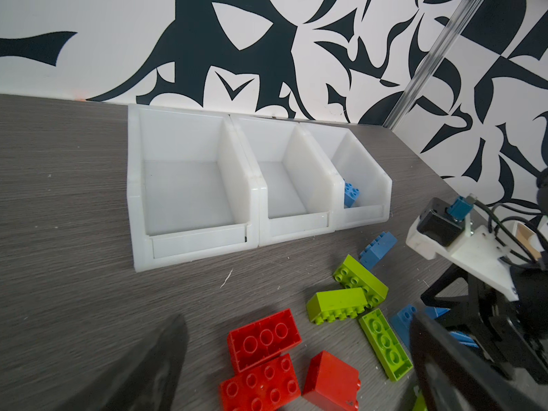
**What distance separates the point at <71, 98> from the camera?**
Maybe 0.415 m.

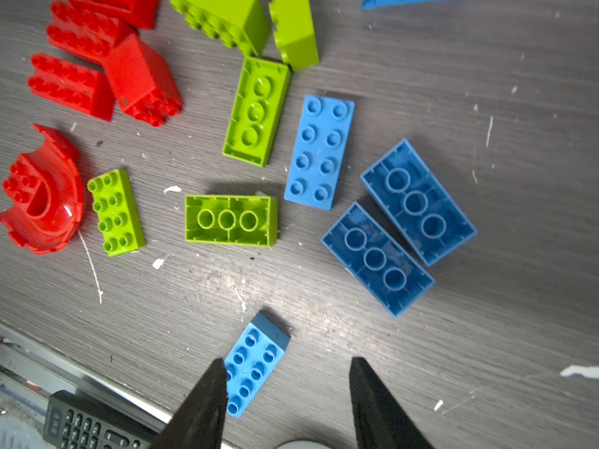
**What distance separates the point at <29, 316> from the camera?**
Maybe 0.244 m.

